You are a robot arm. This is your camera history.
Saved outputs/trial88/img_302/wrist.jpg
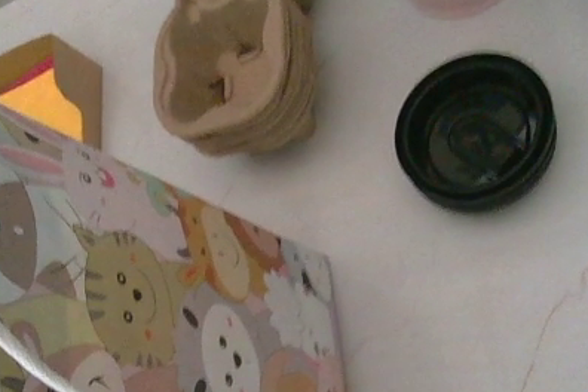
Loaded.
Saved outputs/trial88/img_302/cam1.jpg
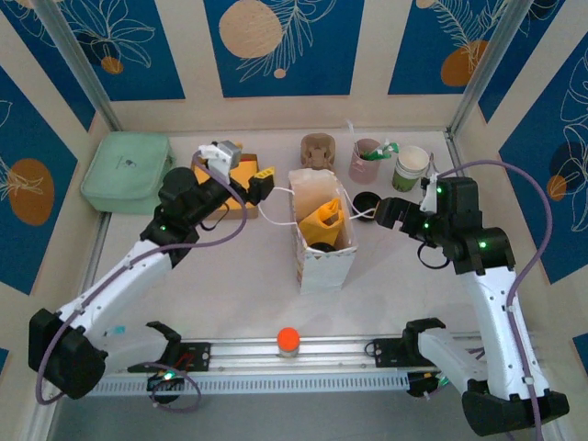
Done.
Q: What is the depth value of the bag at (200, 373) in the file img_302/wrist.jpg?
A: 9.2 in
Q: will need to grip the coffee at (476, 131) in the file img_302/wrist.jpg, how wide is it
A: 3.6 in
